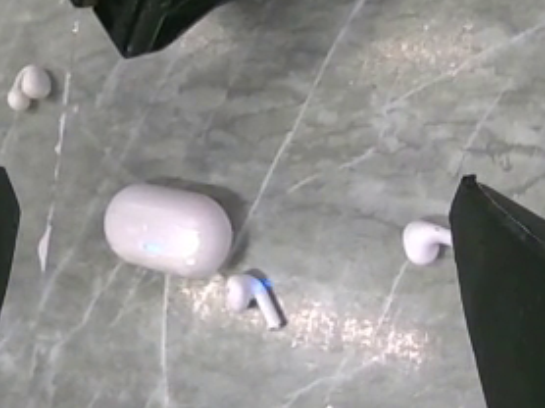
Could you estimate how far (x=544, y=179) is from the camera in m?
0.316

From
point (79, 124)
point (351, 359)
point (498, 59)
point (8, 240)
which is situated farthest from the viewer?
point (79, 124)

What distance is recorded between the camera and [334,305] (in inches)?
14.00

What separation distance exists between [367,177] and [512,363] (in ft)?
0.759

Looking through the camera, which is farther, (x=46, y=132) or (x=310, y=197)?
(x=46, y=132)

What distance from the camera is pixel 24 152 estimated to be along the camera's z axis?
1.409 ft

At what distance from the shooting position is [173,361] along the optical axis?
393 millimetres

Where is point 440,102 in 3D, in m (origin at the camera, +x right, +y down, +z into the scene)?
(0.072, -0.044, 0.332)

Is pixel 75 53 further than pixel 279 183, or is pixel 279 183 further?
pixel 75 53

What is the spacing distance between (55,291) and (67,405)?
59mm

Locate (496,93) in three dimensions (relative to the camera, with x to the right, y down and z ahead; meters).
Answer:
(0.094, -0.047, 0.321)

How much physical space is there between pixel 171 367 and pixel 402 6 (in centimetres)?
20.7

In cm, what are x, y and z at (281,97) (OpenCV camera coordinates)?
(0.4, -5.1, 36.2)

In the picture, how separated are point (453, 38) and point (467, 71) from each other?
0.016 metres

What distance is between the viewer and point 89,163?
411 millimetres

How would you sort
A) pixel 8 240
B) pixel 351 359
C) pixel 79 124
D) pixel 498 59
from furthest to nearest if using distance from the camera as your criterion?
pixel 79 124, pixel 351 359, pixel 498 59, pixel 8 240

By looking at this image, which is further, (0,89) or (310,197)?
(0,89)

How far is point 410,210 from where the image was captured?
340 mm

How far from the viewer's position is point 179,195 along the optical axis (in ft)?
1.204

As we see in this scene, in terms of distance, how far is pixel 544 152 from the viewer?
1.034 feet

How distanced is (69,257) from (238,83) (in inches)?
5.30

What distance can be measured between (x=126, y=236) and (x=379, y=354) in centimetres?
12.9

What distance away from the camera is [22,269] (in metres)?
0.432
